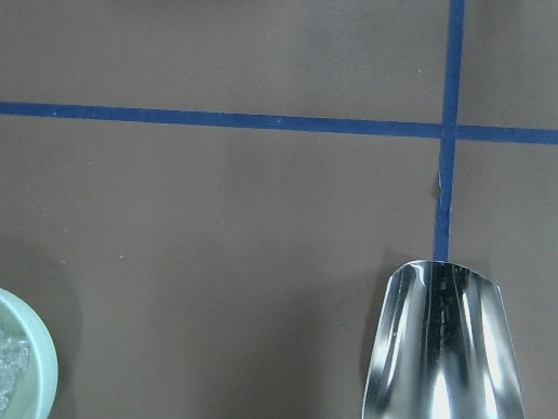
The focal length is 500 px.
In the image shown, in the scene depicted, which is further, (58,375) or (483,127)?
(58,375)

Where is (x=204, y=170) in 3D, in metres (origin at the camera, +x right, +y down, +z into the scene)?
(-0.054, -0.028, 0.363)

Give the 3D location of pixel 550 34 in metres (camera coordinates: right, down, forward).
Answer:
(0.186, -0.120, 0.341)

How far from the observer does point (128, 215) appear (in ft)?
1.204

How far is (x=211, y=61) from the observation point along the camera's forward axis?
0.368 m

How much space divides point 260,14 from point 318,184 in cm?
13.2

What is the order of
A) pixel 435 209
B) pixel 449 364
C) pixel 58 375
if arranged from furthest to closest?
1. pixel 58 375
2. pixel 435 209
3. pixel 449 364

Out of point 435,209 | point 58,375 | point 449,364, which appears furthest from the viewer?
point 58,375

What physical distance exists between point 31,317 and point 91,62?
7.48 inches

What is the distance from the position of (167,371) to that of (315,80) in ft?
0.764

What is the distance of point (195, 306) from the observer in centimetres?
35.7

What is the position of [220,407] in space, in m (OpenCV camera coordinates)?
(-0.041, 0.139, 0.349)

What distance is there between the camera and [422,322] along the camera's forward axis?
12.60 inches

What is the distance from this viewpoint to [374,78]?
35.3 cm

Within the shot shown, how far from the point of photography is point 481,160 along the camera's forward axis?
13.40 inches

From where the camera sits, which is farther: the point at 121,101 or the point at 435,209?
the point at 121,101

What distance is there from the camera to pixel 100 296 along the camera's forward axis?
36.5cm

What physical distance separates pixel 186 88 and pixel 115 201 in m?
0.098

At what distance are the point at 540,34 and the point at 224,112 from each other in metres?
0.226

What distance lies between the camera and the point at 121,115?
14.69 inches

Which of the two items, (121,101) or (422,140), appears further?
(121,101)

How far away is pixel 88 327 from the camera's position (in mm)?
365

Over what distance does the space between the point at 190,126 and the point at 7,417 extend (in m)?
0.244
